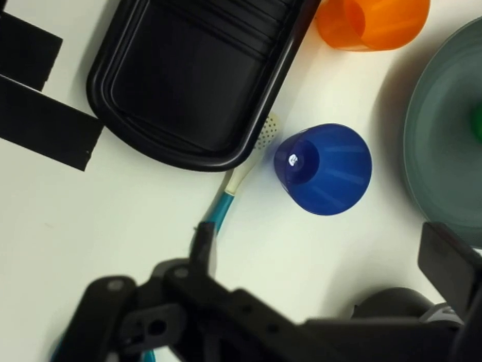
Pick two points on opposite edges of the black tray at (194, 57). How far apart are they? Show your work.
True size: about 15.4 cm
Opposite edges: (111, 21), (275, 97)
Size in the image = sqrt((275 - 111)^2 + (97 - 21)^2) = 181 px
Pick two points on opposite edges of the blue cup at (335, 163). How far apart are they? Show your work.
True size: about 8.0 cm
Opposite edges: (286, 191), (367, 146)
Size in the image = sqrt((367 - 286)^2 + (191 - 146)^2) = 93 px
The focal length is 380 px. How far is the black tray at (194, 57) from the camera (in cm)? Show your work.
Distance from the camera = focal length * true size / size in the image = 380 * 15.4 / 181 = 32.3 cm
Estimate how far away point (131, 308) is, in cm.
10.3
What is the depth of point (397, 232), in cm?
44.5
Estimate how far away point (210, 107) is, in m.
0.368
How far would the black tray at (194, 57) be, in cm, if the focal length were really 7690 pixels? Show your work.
Distance from the camera = focal length * true size / size in the image = 7690 * 15.4 / 181 = 654.3 cm
